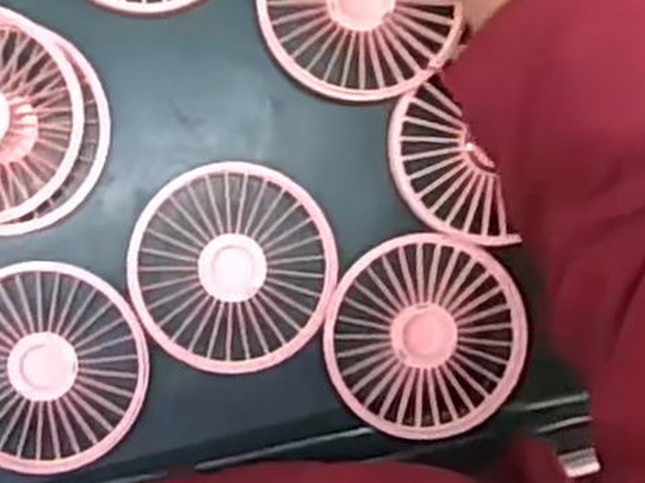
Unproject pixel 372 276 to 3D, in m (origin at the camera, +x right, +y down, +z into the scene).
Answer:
(0.021, 0.016, 0.458)

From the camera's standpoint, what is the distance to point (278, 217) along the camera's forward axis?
1.479ft

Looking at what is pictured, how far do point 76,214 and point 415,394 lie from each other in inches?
6.65

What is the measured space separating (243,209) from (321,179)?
0.122 ft

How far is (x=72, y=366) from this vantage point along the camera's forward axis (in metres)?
0.44

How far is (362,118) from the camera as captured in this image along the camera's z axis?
1.496ft

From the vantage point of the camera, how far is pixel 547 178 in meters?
0.40

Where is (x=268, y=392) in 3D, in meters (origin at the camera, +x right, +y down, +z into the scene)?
(-0.024, 0.066, 0.453)

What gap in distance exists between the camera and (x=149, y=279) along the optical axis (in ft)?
1.45

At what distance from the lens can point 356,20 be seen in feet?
1.48

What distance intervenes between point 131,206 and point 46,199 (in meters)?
0.04

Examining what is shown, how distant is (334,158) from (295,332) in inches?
3.07

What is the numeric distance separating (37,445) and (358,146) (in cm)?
19.1

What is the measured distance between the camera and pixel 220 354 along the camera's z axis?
0.45 m

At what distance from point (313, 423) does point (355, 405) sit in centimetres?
2.0

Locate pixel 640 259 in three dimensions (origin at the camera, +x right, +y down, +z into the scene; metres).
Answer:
(0.102, 0.006, 0.347)

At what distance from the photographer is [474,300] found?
0.47 metres

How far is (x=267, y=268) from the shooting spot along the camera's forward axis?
0.45m
